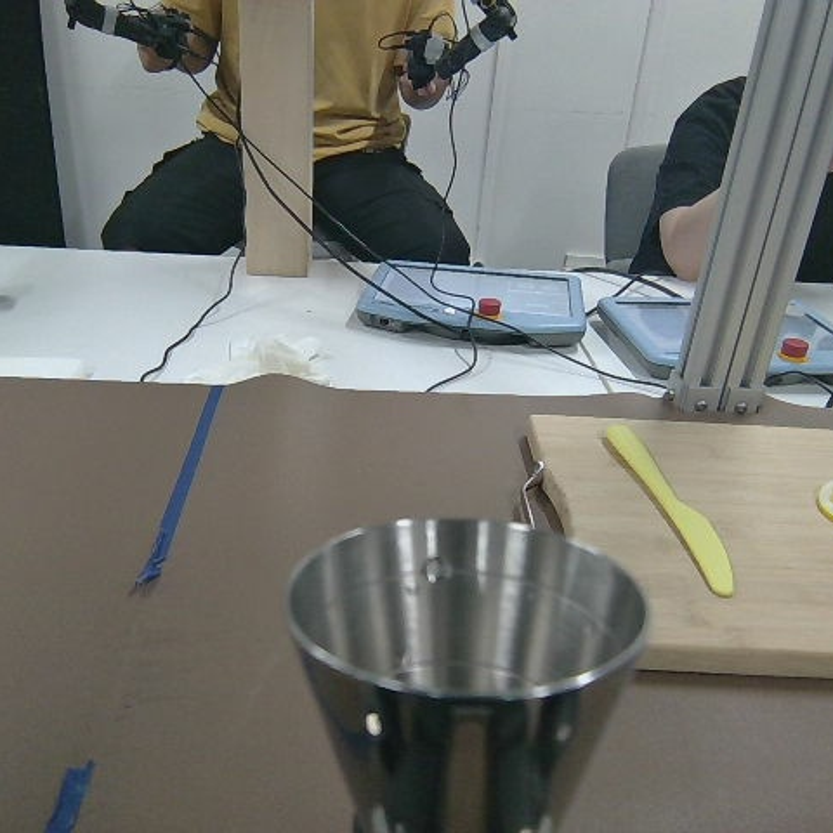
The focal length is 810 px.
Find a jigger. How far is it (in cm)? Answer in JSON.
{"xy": [467, 649], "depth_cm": 11.8}
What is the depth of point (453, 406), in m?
0.635
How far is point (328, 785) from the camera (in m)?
0.326
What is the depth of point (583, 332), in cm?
101.7
